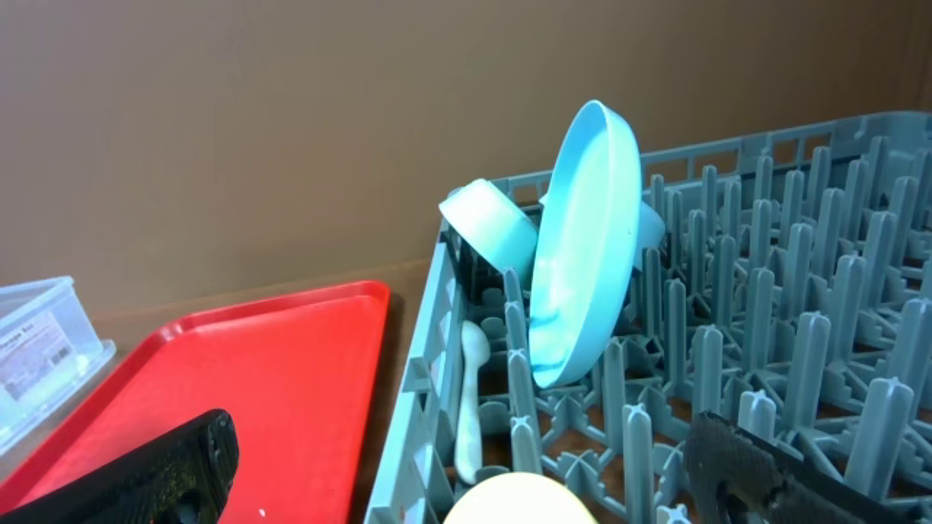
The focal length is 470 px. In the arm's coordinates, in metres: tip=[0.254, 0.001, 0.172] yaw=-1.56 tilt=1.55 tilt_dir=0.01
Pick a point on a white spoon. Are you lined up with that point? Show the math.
White spoon: at (469, 401)
Going straight down, the gripper lands: below the picture
Gap right in the picture ~ -0.024 m
Gap up in the picture ~ 0.177 m
Picture right, in the arm's axes = (cos(yaw), sin(yaw)) = (cos(-1.56), sin(-1.56)) = (0.011, -1.000)
Picture up, in the arm's axes = (-sin(yaw), cos(yaw)) = (1.000, 0.011)
Move = gap right * picture right + gap up * picture up = -0.024 * (0.011, -1.000) + 0.177 * (1.000, 0.011) = (0.177, 0.026) m
Target = tip + move = (0.254, 0.001) + (0.177, 0.026) = (0.431, 0.027) m
Length of the move = sqrt(0.177**2 + 0.026**2) = 0.179 m
Lined up (within 0.02 m)? 0.179 >= 0.02, so no
